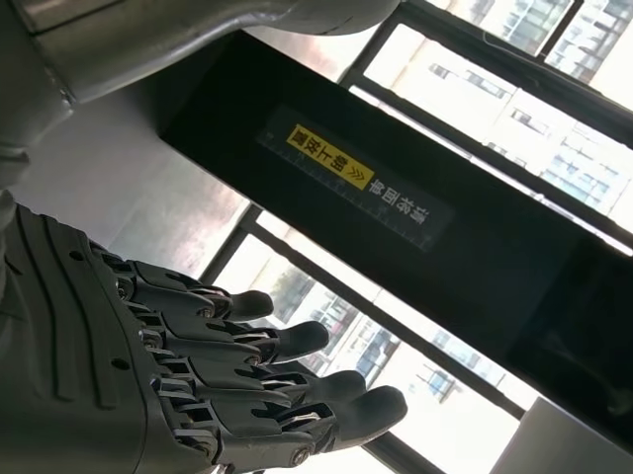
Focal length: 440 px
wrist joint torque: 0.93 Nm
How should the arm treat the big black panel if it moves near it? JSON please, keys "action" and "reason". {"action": "move slowly and avoid knocking or scraping it", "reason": "its printed surface could get scratched"}
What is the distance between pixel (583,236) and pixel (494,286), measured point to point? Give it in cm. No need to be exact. 9 cm
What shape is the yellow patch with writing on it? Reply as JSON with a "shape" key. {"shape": "rectangle"}
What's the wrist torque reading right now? The wrist joint torque is 0.93 Nm.
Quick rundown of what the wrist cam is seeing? A grey robotic hand with jointed fingers reaches in from the left, next to a long black panel carrying a label in Chinese. Behind them are dark-framed windows with bright daylight and buildings outside. The view is tilted.
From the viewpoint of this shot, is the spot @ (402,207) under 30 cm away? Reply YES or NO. NO
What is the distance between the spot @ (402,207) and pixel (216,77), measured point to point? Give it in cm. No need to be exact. 23 cm
